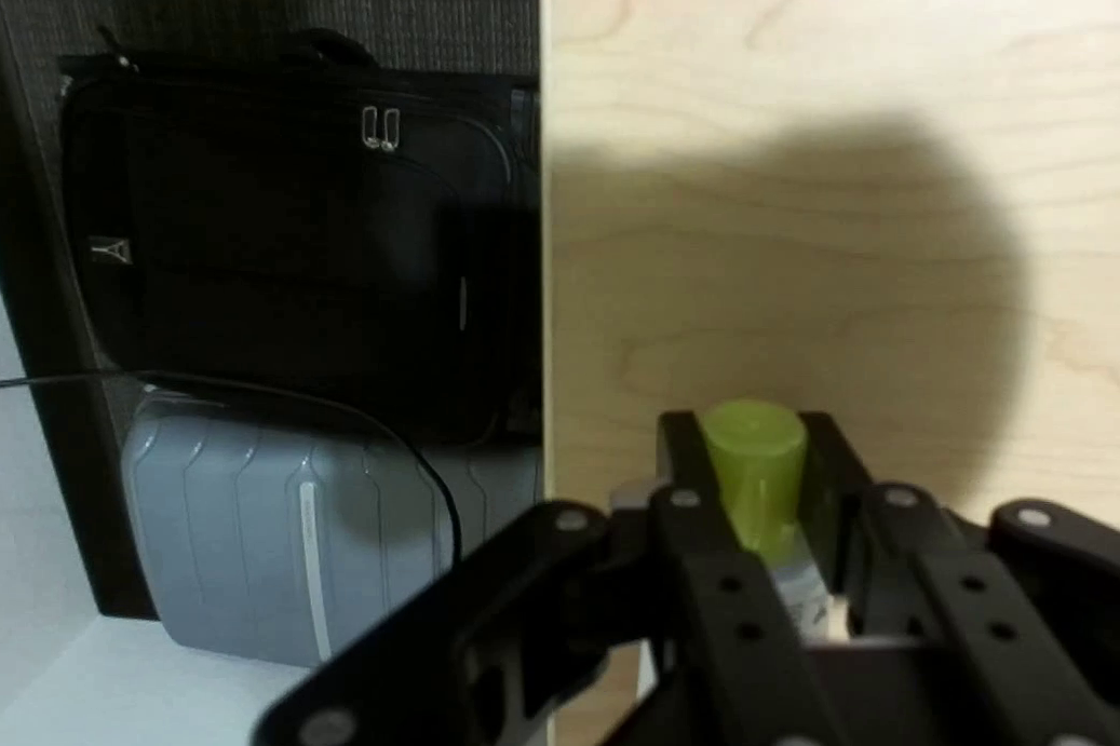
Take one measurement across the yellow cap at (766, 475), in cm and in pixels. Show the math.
Real size ≈ 3.4 cm
Edges: (744, 399), (789, 556)
Size in the image = √((789 − 744)² + (556 − 399)²) = 163 px
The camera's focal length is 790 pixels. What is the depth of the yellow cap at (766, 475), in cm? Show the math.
Depth = focal length × real size / size in the image = 790 × 3.4 / 163 = 16.5 cm
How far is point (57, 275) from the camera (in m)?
0.953
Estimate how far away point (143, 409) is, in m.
0.914
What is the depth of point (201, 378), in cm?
81.2
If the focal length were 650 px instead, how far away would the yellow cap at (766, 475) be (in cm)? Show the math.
Depth = focal length × real size / size in the image = 650 × 3.4 / 163 = 13.6 cm
